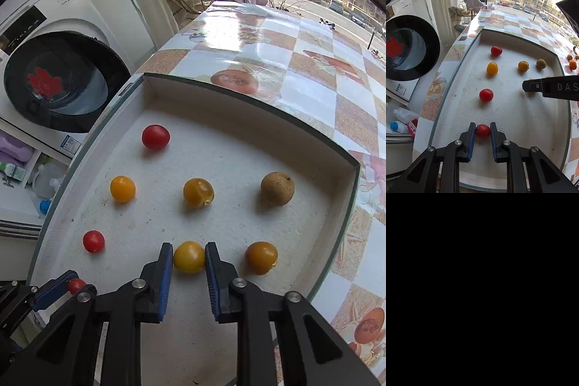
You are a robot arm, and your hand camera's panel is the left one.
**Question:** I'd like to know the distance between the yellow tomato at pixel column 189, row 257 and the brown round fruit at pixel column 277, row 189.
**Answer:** About 7.1 centimetres, straight-line.

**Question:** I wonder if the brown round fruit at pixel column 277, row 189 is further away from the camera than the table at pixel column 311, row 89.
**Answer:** no

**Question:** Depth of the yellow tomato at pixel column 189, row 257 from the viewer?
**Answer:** That's 10.7 centimetres.

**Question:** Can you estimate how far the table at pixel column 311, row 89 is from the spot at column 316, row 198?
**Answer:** ~12.9 centimetres

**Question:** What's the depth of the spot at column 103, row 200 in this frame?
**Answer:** Around 15.9 centimetres.

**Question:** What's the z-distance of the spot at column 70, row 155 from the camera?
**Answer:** Looks like 75.1 centimetres.

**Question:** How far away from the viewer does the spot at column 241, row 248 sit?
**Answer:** The camera is 12.4 centimetres from the spot at column 241, row 248.

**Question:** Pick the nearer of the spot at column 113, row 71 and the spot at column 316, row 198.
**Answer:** That's the spot at column 316, row 198.

